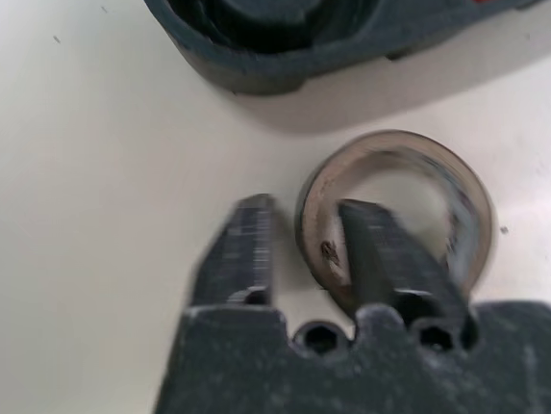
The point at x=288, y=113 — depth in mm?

around 102 mm

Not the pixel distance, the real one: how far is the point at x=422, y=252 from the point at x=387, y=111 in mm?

around 44 mm

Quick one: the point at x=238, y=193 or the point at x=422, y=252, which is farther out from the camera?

the point at x=238, y=193

